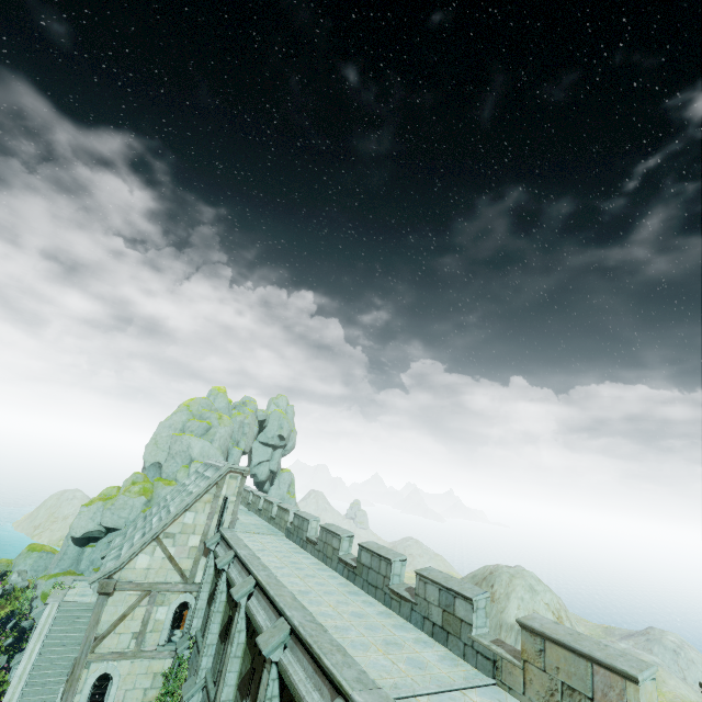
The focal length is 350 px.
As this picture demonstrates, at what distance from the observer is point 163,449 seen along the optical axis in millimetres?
34938

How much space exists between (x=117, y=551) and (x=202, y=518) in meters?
5.32

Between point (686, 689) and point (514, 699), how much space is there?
182 ft

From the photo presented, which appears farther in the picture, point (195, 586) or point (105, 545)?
point (105, 545)

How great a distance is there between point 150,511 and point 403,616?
20548 mm

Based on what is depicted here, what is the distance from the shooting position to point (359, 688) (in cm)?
658

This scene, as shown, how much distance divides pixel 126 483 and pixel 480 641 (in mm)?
33159

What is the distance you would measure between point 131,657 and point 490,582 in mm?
35728

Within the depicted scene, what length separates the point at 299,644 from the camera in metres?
8.72

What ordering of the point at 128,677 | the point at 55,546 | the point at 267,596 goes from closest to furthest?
the point at 267,596 → the point at 128,677 → the point at 55,546

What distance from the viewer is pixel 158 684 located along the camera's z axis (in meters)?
16.8

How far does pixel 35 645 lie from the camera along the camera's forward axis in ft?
64.4

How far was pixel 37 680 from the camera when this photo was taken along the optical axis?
18.6 meters

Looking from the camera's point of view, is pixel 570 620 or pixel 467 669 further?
pixel 570 620

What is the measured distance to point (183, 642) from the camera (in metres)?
17.0

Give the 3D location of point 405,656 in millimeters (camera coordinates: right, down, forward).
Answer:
(1300, 7316, 8406)

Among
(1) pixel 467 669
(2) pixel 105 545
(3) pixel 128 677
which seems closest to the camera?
(1) pixel 467 669

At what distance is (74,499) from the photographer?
72.2 meters

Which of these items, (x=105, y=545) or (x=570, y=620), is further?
(x=570, y=620)

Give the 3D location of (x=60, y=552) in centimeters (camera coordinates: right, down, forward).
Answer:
(-2453, 1701, 2967)

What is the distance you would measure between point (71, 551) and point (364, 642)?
1297 inches

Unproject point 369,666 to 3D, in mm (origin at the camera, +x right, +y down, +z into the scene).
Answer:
(396, 6893, 7672)

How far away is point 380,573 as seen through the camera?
12344 millimetres
